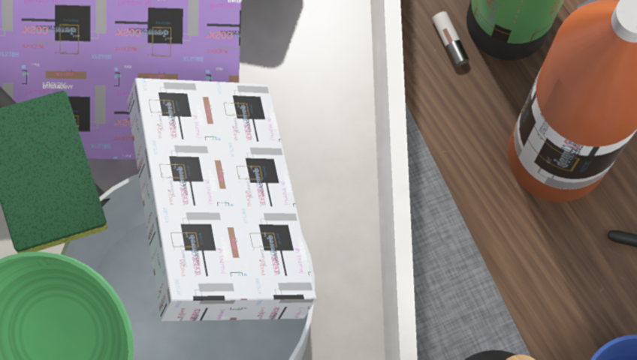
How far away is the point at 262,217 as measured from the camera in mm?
1062

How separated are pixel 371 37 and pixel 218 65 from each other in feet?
0.563

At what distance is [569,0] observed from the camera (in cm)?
204.6

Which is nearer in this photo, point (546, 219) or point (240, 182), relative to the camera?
point (240, 182)

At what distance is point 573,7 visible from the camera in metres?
2.043

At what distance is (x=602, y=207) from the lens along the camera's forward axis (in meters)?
1.240

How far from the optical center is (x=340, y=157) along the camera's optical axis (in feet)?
4.089

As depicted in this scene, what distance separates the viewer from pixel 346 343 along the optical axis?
119.9 cm

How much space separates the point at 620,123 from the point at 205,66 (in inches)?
13.47

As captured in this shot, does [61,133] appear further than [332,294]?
No

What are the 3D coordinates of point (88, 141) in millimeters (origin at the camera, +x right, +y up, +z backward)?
(-189, 32, -1174)

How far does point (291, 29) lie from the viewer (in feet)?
4.200

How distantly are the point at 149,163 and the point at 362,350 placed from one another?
0.265m

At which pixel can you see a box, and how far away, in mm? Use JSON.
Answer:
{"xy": [218, 202], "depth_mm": 1057}

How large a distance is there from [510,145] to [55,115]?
39.6cm

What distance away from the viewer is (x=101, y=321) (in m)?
1.064

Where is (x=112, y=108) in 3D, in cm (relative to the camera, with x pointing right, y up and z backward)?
(-16.9, 5.9, -117.0)

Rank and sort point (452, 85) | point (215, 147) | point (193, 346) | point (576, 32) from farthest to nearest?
point (452, 85) → point (193, 346) → point (215, 147) → point (576, 32)
